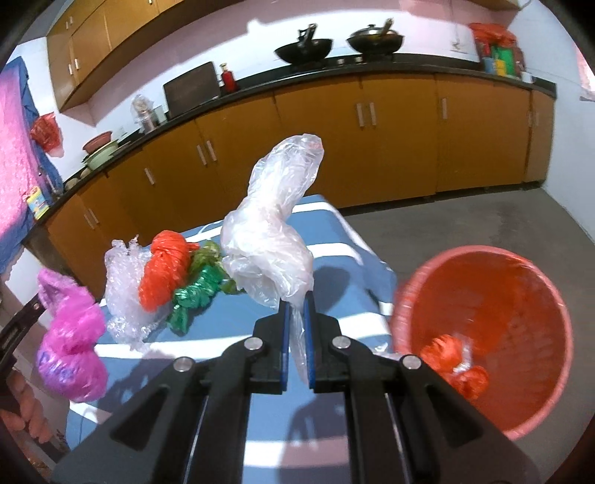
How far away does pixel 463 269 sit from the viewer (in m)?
0.273

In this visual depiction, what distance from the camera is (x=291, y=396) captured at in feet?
0.618

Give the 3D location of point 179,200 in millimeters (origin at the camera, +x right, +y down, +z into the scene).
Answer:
(-648, -235, 1141)

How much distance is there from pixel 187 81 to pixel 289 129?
93.9cm

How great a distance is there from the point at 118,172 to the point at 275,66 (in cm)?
116.9

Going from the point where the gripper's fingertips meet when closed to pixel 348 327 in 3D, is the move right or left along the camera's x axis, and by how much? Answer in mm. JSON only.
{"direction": "right", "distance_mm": 56}

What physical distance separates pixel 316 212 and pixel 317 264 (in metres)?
0.134

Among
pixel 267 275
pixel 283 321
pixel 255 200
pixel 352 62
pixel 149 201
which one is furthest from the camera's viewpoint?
pixel 149 201

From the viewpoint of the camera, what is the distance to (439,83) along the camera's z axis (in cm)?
68.9

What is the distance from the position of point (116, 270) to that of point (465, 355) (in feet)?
2.003

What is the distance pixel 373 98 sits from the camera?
2.605 feet

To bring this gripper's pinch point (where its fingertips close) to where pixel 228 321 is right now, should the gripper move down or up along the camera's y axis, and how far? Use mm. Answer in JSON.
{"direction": "down", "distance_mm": 66}

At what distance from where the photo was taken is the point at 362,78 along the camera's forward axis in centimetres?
74.1

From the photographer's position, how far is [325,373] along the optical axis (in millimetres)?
65

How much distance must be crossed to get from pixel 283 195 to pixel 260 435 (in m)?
0.215

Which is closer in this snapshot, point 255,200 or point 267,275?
point 267,275

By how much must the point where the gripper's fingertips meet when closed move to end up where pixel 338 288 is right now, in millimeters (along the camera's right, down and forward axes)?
(51, 20, 147)

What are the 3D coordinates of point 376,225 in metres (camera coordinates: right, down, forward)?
(0.403, -0.087, 1.097)

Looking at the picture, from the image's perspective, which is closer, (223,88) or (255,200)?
(255,200)

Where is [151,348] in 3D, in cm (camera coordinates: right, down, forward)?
(-21.6, 15.7, 26.4)

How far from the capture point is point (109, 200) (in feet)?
3.413

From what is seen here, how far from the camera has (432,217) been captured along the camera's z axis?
103.0 centimetres

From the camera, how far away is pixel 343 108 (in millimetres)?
835

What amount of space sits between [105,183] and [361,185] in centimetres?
150.4

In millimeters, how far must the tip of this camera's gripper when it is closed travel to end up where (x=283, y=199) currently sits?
65

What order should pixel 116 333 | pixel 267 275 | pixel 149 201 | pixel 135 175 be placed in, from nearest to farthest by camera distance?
pixel 267 275 < pixel 116 333 < pixel 135 175 < pixel 149 201

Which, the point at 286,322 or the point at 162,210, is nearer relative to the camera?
the point at 286,322
